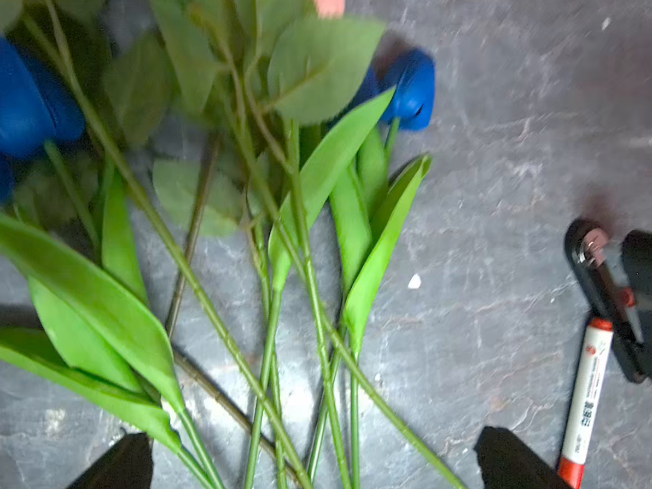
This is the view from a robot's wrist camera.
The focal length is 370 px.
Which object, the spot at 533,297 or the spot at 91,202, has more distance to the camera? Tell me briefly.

Looks like the spot at 533,297.

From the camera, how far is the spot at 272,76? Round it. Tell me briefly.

It's roughly 15 centimeters from the lens.

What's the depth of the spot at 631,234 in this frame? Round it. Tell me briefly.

Its depth is about 26 centimeters.

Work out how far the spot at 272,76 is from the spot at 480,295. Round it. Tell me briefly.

roughly 20 centimeters

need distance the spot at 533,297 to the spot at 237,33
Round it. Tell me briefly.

27 centimeters or so.

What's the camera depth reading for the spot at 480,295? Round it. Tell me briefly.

It's about 27 centimeters away.

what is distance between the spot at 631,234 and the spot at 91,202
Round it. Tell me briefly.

I'd say 33 centimeters.

